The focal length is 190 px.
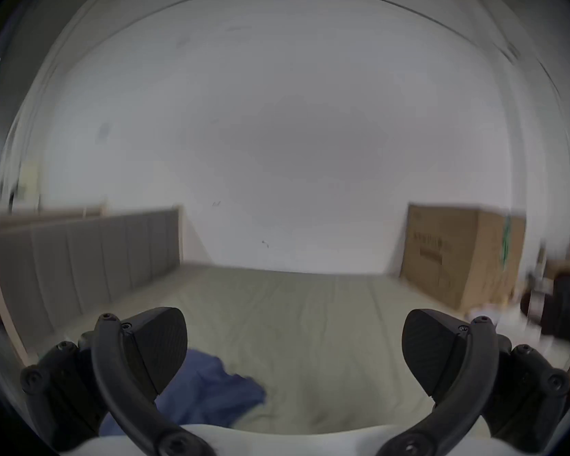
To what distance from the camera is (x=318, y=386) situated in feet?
1.194

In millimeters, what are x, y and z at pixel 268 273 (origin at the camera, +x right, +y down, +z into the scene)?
(-104, 283, 1185)

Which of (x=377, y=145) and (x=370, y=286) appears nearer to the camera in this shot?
(x=370, y=286)

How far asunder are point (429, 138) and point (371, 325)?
1.280 metres

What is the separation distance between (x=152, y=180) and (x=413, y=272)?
6.238 ft

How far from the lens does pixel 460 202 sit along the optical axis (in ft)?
3.473

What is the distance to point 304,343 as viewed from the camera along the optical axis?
1.767 ft

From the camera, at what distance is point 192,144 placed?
1140 mm

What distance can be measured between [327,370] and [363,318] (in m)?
0.297

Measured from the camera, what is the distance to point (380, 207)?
3.654ft

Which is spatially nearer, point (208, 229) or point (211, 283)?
point (211, 283)

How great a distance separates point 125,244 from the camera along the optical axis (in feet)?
2.179

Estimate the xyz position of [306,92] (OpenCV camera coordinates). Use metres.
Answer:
(0.126, -0.870, 1.048)

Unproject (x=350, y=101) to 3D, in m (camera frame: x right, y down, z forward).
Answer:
(0.420, -0.817, 1.034)

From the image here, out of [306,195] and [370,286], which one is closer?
[370,286]

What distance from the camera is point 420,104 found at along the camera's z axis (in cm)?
98.1

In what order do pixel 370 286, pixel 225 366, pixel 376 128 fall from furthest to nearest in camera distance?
pixel 376 128 > pixel 370 286 > pixel 225 366

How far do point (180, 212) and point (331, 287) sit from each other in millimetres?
1059

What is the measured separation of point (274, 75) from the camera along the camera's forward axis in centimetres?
104.4

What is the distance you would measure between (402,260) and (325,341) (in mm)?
906

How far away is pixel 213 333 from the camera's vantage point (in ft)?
1.901

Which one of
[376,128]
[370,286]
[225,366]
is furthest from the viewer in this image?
[376,128]

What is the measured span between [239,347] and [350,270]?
0.864 meters
